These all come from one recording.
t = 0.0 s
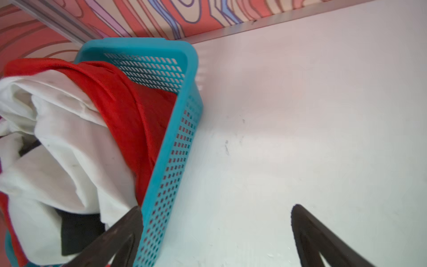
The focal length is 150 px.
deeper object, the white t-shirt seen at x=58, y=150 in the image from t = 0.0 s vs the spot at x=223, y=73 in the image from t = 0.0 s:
The spot at x=223, y=73 in the image from t = 0.0 s.
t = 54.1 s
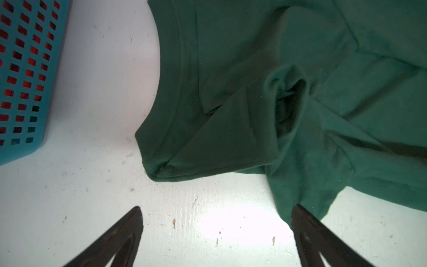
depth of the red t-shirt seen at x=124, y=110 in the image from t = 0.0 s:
18.5 cm.
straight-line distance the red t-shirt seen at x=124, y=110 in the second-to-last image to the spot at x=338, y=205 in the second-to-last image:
28.7 cm.
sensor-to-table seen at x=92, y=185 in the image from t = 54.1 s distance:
17.9 cm.
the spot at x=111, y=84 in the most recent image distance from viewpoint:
18.0 cm.
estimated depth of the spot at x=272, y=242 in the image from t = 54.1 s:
18.2 cm.
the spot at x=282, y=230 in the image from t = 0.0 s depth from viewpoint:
19.9 cm.
